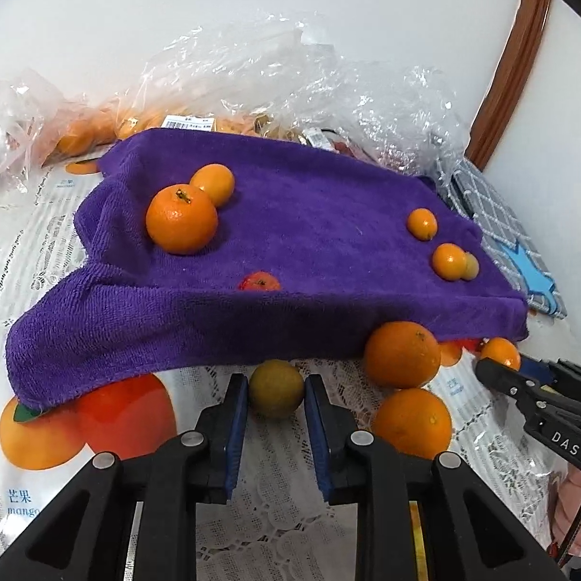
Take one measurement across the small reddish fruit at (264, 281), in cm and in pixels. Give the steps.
Real size ≈ 1.8 cm
Endpoints: (242, 281), (278, 281)
Size in the image = 278 - 242 = 36 px
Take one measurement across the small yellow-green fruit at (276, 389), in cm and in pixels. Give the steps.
Real size ≈ 2.5 cm
Endpoints: (275, 359), (277, 419)
Size in the image = √((277 - 275)² + (419 - 359)²) = 60 px
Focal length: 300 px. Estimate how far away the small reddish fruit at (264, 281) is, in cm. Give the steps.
Distance = focal length · real size / size in the image = 300 · 1.8 / 36 = 15.0 cm
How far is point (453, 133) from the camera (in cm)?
30.1
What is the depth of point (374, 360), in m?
0.13
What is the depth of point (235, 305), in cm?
11.6
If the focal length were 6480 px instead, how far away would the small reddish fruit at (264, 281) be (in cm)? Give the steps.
Distance = focal length · real size / size in the image = 6480 · 1.8 / 36 = 324.0 cm
